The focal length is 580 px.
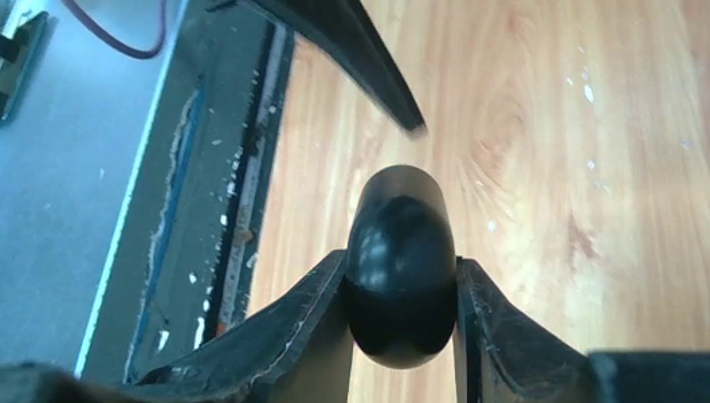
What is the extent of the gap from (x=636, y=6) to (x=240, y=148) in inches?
10.91

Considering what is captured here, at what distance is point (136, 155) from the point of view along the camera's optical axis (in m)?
0.509

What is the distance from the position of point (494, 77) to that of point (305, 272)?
153 millimetres

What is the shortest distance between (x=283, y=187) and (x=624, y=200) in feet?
0.706

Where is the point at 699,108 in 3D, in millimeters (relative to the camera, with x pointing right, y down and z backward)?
(147, -40, -229)

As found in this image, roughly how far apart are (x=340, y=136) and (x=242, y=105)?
0.115m

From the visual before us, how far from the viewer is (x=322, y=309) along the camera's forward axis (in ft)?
0.345

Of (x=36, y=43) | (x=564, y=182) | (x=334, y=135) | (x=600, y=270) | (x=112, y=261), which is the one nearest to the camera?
(x=600, y=270)

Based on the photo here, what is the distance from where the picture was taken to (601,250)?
23.3 centimetres

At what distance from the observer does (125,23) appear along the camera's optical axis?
63.5 centimetres

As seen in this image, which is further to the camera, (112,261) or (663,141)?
(112,261)

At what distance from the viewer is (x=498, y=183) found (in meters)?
0.278

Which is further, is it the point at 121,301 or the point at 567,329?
the point at 121,301

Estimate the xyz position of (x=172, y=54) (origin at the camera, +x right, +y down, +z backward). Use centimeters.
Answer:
(-16.1, -13.2, -53.9)

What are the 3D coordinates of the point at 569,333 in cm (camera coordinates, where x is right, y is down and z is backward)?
(8.9, 5.5, -22.9)

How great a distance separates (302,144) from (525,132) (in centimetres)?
15.8

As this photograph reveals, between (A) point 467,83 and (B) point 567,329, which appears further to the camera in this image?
(A) point 467,83

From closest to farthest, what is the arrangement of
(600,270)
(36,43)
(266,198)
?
1. (600,270)
2. (266,198)
3. (36,43)

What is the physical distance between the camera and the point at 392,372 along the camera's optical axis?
0.905 feet

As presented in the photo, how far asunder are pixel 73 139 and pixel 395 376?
0.462 meters

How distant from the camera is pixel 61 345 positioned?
0.465 meters

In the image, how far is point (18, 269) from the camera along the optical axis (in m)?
0.563

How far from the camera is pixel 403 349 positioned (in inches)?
4.62
